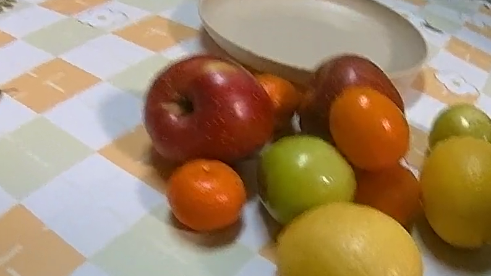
Q: Compared with 50 millimeters, is the red apple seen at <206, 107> narrower?
A. Yes
B. No
A: B. No
Q: For moving the red apple to the beige plate seen at <282, 26>, state the direction in the image: up or down.
A. down
B. up
A: B. up
Q: I'm trying to figure out the layout here. Is the red apple on the left or the right of the yellow-green fruit seen at <347, 260> in the photo?
A. left
B. right
A: A. left
Q: Which way must the red apple move to reach the beige plate seen at <282, 26>, left or right?
A. right
B. left
A: A. right
Q: The yellow-green fruit seen at <347, 260> won't move. To reach it, does the red apple go up or down in the image?
A. up
B. down
A: B. down
Q: Does sliding the beige plate seen at <282, 26> across to the red apple bring it closer to the camera or take it farther from the camera?
A. closer
B. farther
A: A. closer
Q: How does the yellow-green fruit seen at <347, 260> compare with the beige plate seen at <282, 26> in distance from the camera? Choose farther or closer.
A. closer
B. farther
A: A. closer
